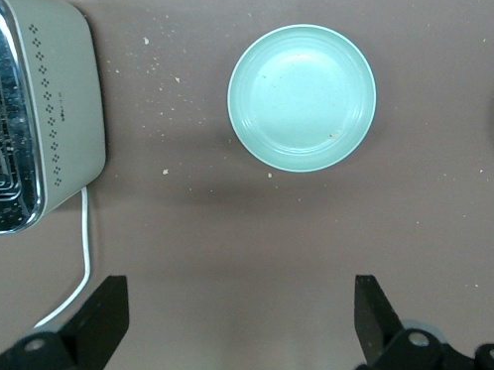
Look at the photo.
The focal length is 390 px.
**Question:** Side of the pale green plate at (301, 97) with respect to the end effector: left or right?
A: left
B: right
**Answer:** B

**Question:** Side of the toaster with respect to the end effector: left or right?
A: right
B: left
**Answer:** B

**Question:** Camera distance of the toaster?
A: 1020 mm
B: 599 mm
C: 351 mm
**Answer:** C

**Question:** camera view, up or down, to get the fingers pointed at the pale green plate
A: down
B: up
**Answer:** B

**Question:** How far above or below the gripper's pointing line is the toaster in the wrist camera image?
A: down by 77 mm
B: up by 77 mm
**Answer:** B

